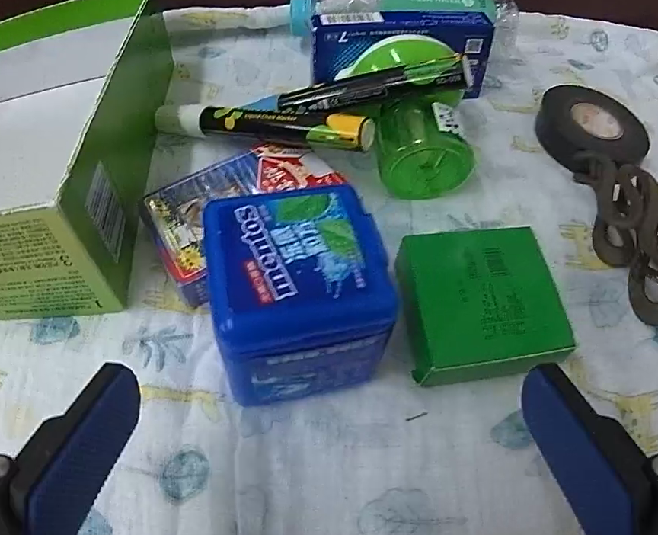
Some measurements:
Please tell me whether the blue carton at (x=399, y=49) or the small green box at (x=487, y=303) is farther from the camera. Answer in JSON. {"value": "blue carton"}
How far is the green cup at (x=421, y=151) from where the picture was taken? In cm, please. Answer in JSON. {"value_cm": 19.2}
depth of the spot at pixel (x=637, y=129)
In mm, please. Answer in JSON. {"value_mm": 237}
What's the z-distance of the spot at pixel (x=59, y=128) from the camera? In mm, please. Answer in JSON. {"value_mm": 264}
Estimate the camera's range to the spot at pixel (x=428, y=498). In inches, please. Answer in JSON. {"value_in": 5.6}
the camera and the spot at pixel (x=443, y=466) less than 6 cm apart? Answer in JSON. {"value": false}
